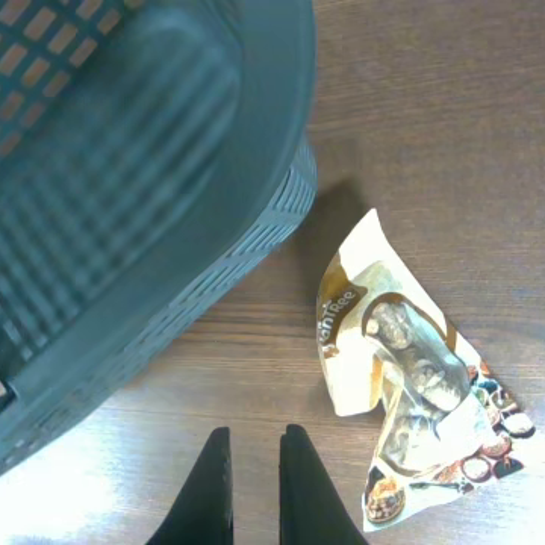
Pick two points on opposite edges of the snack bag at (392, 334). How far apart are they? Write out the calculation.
Real size ≈ 20.1 cm
Edge pixels: (352, 231), (457, 498)
Size in the image = √((457 - 352)² + (498 - 231)²) = 287 px
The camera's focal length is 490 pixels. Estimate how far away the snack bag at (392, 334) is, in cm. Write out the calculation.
Depth = focal length · real size / size in the image = 490 · 20.1 / 287 = 34.3 cm
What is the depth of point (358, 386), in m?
0.354
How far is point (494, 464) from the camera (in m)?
0.352
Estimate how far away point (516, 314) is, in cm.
36.7
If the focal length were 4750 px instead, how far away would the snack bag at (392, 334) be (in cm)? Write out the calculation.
Depth = focal length · real size / size in the image = 4750 · 20.1 / 287 = 332.7 cm
